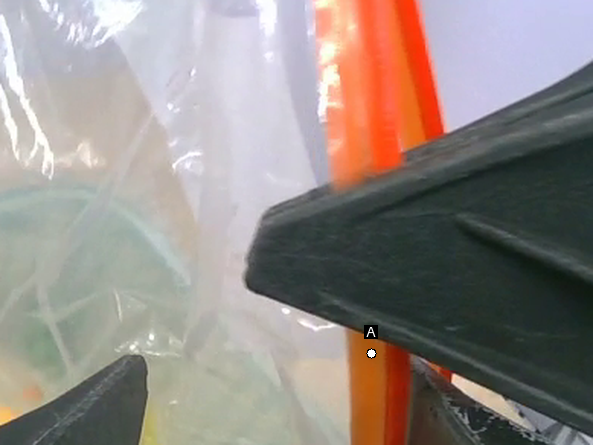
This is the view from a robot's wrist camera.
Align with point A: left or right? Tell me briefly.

Confirmed: right.

